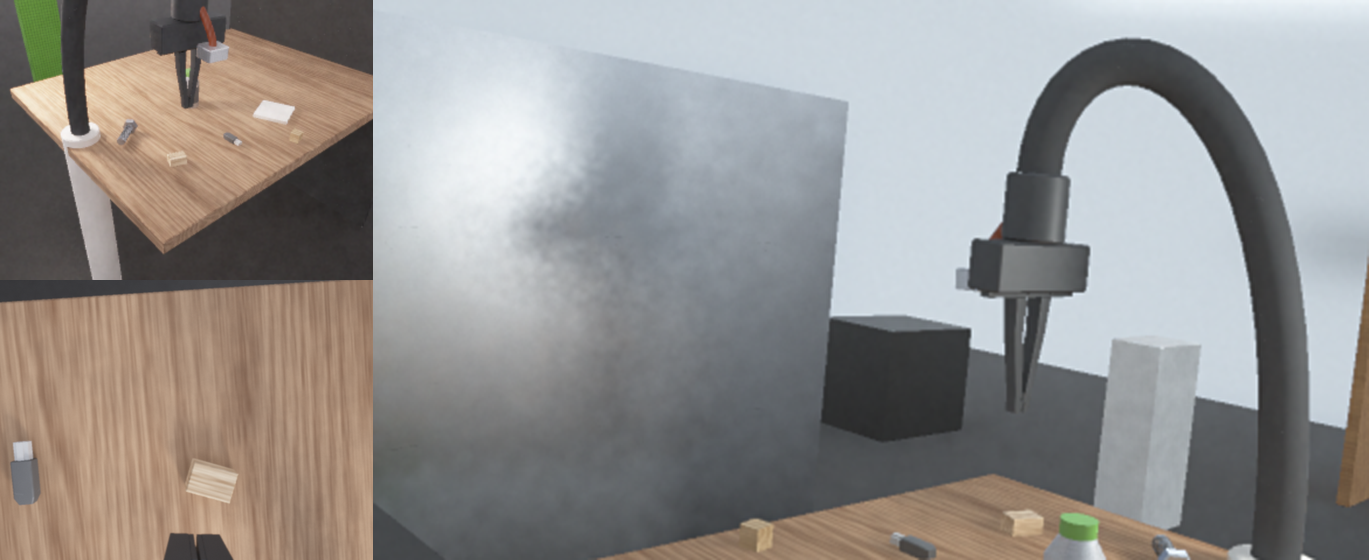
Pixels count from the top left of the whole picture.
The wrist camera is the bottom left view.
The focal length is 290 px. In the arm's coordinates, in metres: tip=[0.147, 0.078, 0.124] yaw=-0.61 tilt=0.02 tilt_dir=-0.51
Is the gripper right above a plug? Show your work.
Plug: pixel (24, 474)
Spot straight below the gripper: (181, 475)
Offset right in the picture ≈ -0.127 m
Offset up in the picture ≈ 0.000 m
Picture right, in the arm's axes = (cos(yaw), sin(yaw)) = (cos(-0.61), sin(-0.61)) = (0.820, -0.573)
Picture up, in the arm's axes = (-sin(yaw), cos(yaw)) = (0.573, 0.820)
Move = offset right × picture right + offset up × picture up = -0.127 × (0.820, -0.573) + 0.000 × (0.573, 0.820) = (-0.104, 0.073) m
Goal = tip + move = (0.147, 0.078) + (-0.104, 0.073) = (0.043, 0.151) m
Length of the move = √((-0.104)² + 0.073²) = 0.127 m
Lined up (within 0.02 m)? 0.127 ≥ 0.02, so no
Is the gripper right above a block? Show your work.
Block: pixel (210, 480)
Spot straight below the gripper: (181, 475)
Offset right in the picture ≈ 0.024 m
Offset up in the picture ≈ 0.001 m
Picture right, in the arm's axes = (cos(yaw), sin(yaw)) = (cos(-0.61), sin(-0.61)) = (0.820, -0.573)
Picture up, in the arm's axes = (-sin(yaw), cos(yaw)) = (0.573, 0.820)
Move = offset right × picture right + offset up × picture up = 0.024 × (0.820, -0.573) + 0.001 × (0.573, 0.820) = (0.020, -0.013) m
Goal = tip + move = (0.147, 0.078) + (0.020, -0.013) = (0.167, 0.065) m
Length of the move = √(0.020² + (-0.013)²) = 0.024 m
Lined up (within 0.02 m)? 0.024 ≥ 0.02, so no
